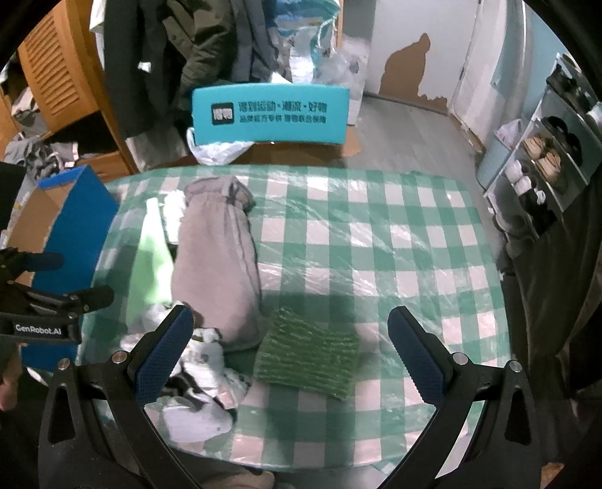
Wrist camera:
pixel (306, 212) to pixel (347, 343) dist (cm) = 18.1
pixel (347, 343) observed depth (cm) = 22.7
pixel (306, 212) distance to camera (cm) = 32.1
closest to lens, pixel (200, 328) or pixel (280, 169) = pixel (200, 328)
